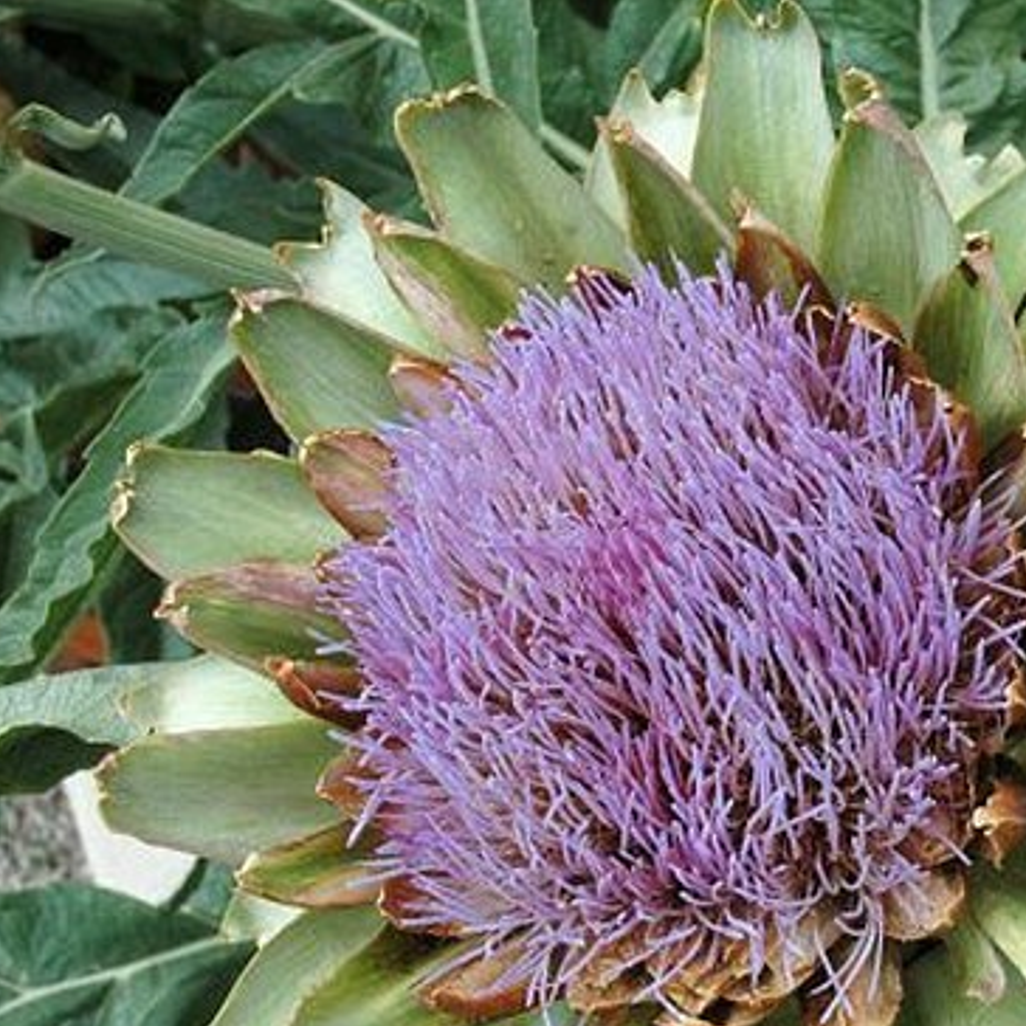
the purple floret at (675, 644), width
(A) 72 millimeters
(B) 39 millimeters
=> (A) 72 millimeters
